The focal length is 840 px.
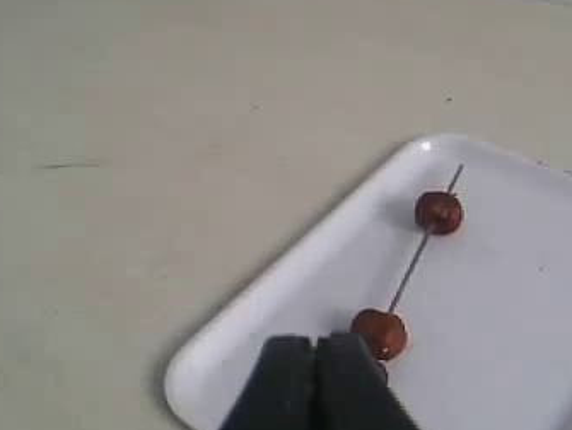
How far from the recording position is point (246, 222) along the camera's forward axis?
0.528 m

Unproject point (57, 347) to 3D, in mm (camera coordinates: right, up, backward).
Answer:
(-127, -73, -476)

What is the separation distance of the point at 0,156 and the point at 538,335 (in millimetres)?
405

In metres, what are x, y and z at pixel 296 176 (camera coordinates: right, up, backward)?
(0.007, 0.025, -0.554)

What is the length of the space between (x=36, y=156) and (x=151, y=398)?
251 mm

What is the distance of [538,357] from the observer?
0.417 m

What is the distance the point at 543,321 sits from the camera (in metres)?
0.432

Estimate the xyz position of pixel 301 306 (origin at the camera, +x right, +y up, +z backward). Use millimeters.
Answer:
(8, -50, -466)

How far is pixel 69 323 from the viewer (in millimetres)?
488

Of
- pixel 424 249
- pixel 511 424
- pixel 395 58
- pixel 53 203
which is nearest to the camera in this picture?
pixel 511 424

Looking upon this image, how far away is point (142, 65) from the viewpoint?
690mm

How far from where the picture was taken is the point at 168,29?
0.730 meters

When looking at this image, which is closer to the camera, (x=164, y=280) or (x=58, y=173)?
(x=164, y=280)

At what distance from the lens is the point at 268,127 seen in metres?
0.600

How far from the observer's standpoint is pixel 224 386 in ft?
1.426

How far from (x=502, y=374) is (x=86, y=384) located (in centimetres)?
21.5

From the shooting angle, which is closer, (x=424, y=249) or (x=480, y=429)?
(x=480, y=429)

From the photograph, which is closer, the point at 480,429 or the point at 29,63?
the point at 480,429

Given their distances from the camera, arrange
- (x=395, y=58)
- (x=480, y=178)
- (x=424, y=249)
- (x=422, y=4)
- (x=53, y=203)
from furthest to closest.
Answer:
1. (x=422, y=4)
2. (x=395, y=58)
3. (x=53, y=203)
4. (x=480, y=178)
5. (x=424, y=249)

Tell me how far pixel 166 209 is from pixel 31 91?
0.695 ft

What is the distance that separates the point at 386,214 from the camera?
51.1cm

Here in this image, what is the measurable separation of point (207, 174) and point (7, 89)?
0.750ft

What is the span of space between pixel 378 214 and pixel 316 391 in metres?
0.416
